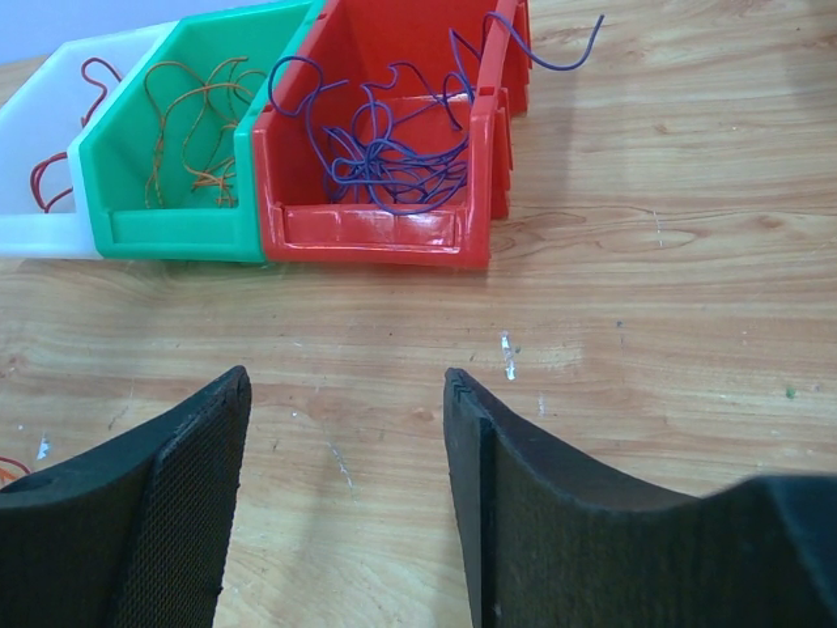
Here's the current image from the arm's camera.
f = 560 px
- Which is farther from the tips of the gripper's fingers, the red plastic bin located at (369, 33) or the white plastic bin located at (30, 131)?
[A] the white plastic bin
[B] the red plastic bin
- A
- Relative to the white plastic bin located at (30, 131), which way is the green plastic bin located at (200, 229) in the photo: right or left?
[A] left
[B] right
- B
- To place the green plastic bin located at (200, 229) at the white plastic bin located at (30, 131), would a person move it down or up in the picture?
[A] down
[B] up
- B
